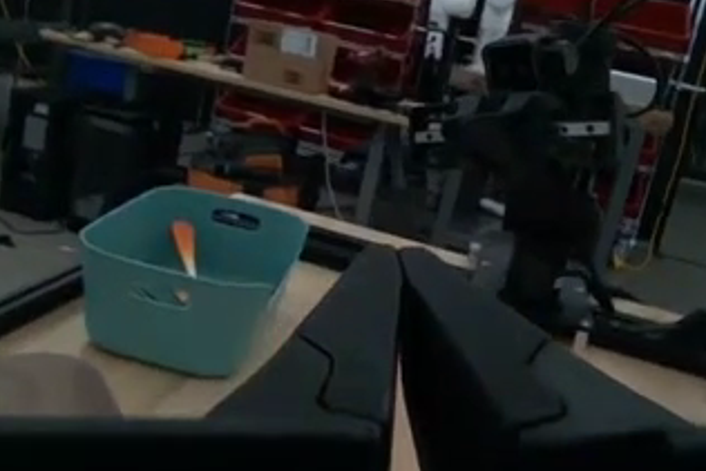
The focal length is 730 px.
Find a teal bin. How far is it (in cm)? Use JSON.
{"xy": [173, 320], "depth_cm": 49.1}
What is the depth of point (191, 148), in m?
3.350
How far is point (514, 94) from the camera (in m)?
0.576
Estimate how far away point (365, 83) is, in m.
3.096
